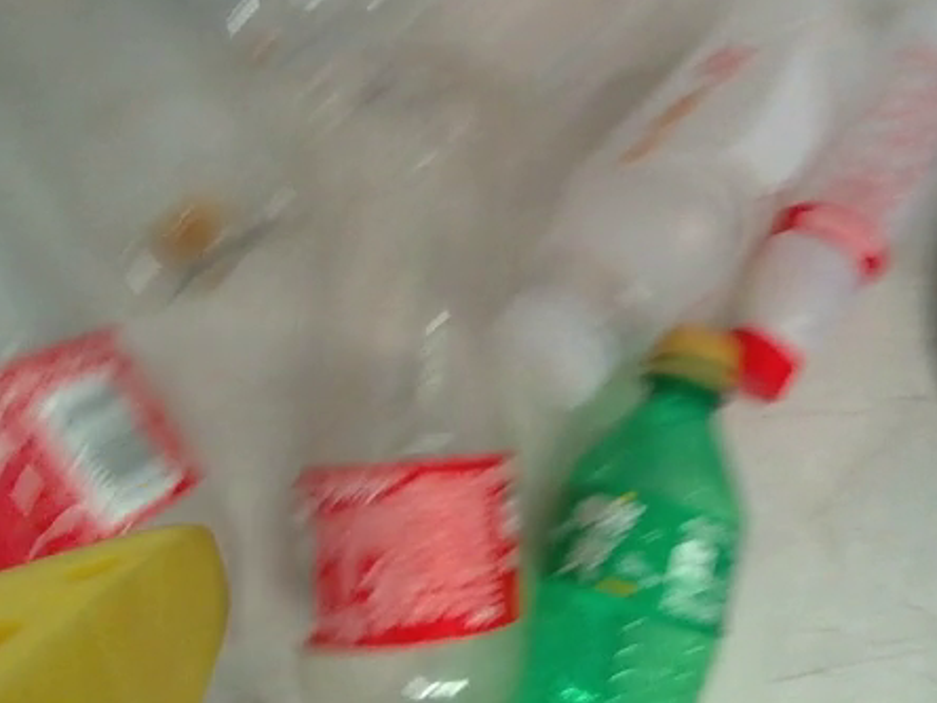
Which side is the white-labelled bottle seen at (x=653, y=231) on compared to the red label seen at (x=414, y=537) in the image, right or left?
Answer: Right.
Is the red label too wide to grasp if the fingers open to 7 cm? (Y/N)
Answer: N.
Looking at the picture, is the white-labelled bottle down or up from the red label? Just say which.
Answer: Up.
